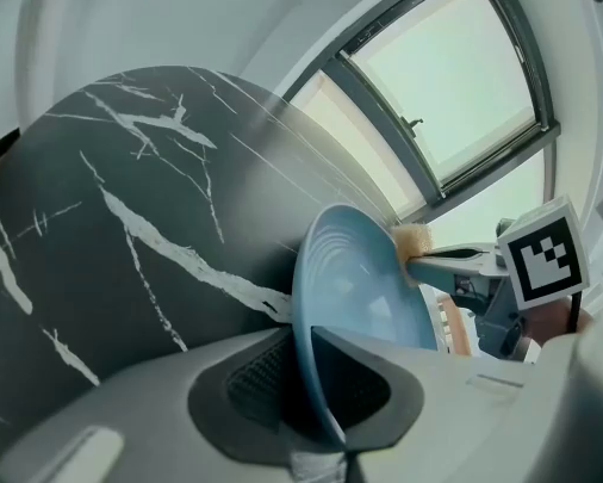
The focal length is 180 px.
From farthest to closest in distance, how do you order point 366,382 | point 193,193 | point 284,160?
1. point 284,160
2. point 193,193
3. point 366,382

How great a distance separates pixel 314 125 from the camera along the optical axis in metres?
0.429

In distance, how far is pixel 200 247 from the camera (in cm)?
9.6

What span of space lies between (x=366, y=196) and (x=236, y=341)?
40.9 cm

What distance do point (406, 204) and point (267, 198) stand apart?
1037 mm

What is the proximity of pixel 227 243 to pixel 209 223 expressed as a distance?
0.69 inches

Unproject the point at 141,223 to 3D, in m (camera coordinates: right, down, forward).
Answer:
(-0.085, -0.010, 0.077)

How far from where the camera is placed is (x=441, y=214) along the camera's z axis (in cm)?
86.3

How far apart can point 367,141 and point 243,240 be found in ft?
2.750

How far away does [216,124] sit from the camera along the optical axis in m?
0.159

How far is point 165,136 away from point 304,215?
146mm

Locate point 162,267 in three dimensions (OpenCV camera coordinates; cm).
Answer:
(-7.0, 1.3, 7.7)

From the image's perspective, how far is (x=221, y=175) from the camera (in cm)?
13.3

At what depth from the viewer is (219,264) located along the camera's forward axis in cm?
10.0

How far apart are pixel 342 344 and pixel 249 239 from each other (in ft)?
0.291

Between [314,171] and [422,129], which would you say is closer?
[314,171]

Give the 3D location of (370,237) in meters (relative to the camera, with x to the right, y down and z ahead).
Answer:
(0.078, -0.004, 0.197)

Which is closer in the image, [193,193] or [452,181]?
[193,193]

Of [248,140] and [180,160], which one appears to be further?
[248,140]

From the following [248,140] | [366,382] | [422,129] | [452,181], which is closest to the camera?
[366,382]

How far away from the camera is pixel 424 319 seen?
0.206 meters

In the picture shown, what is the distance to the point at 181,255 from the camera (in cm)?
8.6

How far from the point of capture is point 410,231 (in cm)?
21.2
